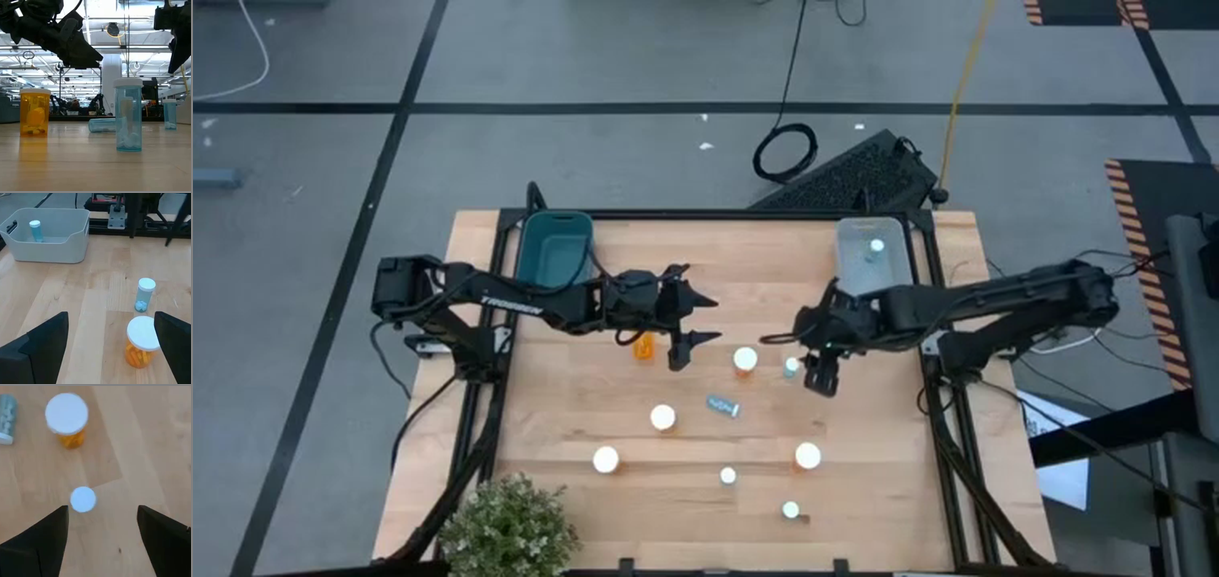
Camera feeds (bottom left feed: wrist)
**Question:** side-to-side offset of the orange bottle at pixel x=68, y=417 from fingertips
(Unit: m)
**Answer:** 0.030 meters left, more or less.

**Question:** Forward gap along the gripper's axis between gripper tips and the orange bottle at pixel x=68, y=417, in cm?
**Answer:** About 9.4 centimeters.

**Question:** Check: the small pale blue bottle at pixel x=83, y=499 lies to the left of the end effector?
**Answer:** Yep

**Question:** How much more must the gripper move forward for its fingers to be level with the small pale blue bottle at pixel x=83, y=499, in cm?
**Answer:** The small pale blue bottle at pixel x=83, y=499: 6.1 centimeters.

